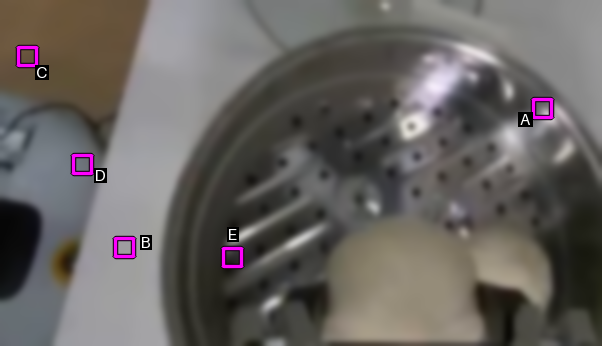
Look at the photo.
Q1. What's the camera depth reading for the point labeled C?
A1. It's roughly 52 in from the lens.

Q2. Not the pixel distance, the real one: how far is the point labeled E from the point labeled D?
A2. Estimated: 31 in.

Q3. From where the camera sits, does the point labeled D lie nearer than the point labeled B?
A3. no

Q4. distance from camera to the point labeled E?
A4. Somewhere near 14 in.

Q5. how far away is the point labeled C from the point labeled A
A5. My estimate is 51 in.

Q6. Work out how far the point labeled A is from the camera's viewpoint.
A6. Somewhere near 13 in.

